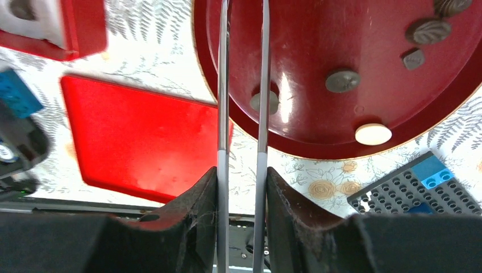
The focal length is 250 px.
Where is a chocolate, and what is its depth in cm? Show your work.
Location: (343, 80)
Endpoints: (325, 81), (360, 81)
Span in the image = 360 - 325 = 35 px
Real span ≈ 3.7 cm
Distance = focal length × real span / span in the image = 250 × 3.7 / 35 = 26.4 cm
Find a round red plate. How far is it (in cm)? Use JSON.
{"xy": [318, 34], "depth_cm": 26.3}
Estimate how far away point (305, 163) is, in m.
0.35
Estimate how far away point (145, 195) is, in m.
0.43
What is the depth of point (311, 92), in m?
0.30
